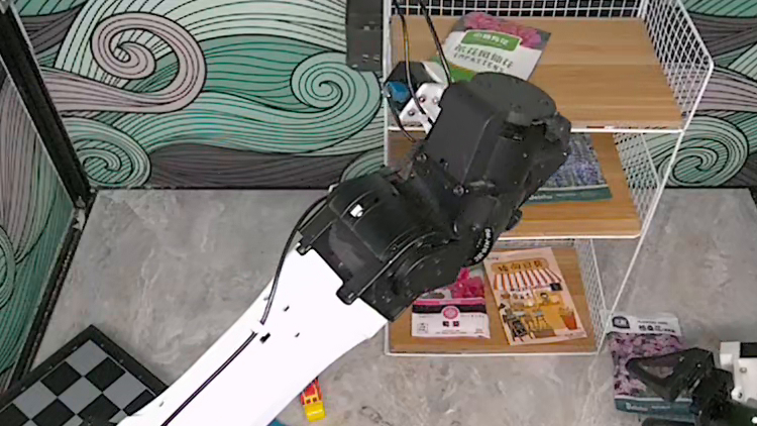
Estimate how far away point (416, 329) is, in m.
1.040
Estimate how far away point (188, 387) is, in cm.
45.1
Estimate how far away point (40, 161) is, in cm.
116.6
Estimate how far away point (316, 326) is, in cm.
43.9
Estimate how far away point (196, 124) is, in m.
1.171
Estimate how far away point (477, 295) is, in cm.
108.1
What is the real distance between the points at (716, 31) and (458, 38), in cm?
47.6
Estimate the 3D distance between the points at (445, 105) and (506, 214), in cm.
9.9
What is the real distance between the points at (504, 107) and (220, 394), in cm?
24.3
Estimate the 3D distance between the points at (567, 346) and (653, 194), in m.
0.299
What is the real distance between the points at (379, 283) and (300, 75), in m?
0.758
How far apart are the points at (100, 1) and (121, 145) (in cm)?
26.5
